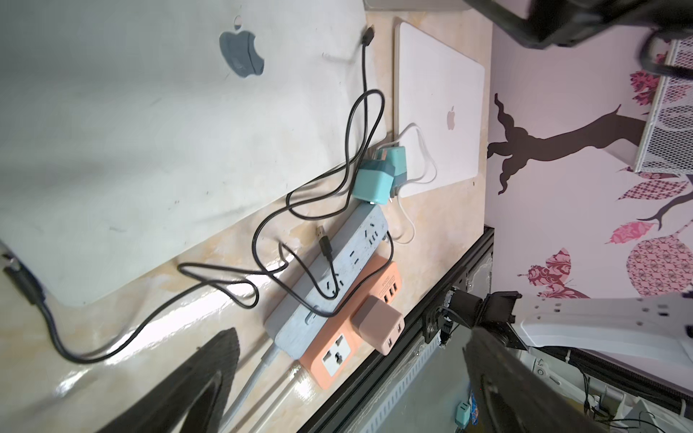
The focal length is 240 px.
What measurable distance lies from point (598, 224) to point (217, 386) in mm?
816

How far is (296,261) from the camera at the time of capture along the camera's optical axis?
0.821ft

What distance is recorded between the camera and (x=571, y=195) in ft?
1.98

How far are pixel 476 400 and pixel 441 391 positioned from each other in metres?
0.64

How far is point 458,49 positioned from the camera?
437mm

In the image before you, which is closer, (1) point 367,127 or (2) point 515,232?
(1) point 367,127

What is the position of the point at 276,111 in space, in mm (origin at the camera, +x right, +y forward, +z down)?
(-60, 200, -76)

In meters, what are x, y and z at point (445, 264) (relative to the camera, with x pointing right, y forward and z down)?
(0.206, 0.520, 0.112)

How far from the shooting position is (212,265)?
0.19m

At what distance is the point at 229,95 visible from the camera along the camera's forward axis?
0.572ft

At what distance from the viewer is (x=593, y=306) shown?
0.34m

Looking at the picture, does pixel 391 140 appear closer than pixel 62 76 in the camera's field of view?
No

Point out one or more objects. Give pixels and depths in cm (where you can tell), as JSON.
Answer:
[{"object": "shut silver laptop", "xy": [131, 131], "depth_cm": 14.1}, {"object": "black cable", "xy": [369, 112]}]

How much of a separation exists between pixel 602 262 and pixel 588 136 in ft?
0.96

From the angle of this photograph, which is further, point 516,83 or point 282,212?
point 516,83

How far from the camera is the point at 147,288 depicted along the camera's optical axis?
0.546 ft

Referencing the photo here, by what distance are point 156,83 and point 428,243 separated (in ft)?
1.39

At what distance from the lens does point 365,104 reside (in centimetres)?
27.0
